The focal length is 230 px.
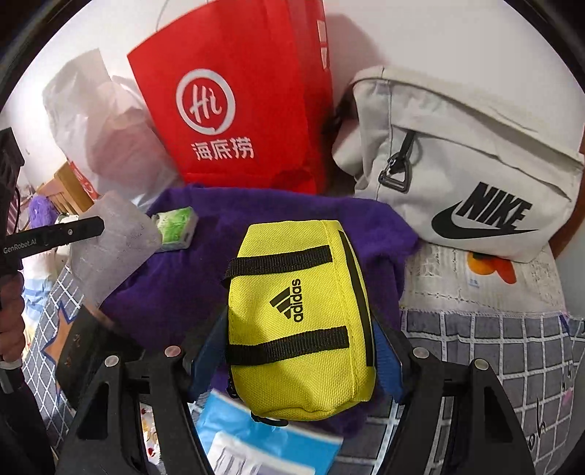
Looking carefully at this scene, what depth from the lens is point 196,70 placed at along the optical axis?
164 mm

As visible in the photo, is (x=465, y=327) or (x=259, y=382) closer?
(x=259, y=382)

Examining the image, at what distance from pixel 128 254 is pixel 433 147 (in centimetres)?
29.4

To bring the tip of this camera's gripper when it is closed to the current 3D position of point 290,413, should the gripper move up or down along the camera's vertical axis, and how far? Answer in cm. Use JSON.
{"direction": "down", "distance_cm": 3.5}

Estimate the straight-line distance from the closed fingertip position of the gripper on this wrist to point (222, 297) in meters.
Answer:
0.119

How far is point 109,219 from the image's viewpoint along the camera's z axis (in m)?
0.162

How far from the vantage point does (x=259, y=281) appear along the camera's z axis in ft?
0.379

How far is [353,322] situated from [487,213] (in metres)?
0.191

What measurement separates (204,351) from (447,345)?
198 millimetres

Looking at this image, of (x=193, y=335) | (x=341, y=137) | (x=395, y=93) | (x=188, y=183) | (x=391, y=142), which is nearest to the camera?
(x=193, y=335)

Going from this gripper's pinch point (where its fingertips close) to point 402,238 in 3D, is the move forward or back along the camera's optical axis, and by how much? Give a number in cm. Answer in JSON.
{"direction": "forward", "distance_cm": 6.6}

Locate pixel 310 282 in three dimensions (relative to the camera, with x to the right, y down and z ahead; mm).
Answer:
(7, 17, 112)

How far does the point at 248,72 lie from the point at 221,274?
21.3 cm

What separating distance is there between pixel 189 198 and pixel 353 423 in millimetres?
326

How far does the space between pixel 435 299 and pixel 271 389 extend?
184 mm

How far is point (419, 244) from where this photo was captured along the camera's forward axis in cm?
23.5

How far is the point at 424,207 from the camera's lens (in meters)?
0.198

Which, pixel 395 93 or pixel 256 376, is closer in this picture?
pixel 256 376

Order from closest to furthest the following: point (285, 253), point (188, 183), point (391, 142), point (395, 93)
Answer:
point (285, 253) → point (395, 93) → point (391, 142) → point (188, 183)

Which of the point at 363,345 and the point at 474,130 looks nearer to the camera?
the point at 363,345

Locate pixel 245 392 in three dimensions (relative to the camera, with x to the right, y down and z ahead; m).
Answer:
(-0.023, 0.065, 0.084)

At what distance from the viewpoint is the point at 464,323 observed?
6.57 inches

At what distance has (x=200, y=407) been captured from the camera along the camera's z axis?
0.152 metres

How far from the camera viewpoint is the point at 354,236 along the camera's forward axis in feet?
0.746

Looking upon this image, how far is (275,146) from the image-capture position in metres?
0.226

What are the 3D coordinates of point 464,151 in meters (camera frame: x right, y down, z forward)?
(0.151, -0.088, 0.147)

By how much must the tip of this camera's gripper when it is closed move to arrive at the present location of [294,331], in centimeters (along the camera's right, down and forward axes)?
(-0.2, 0.1, -3.2)
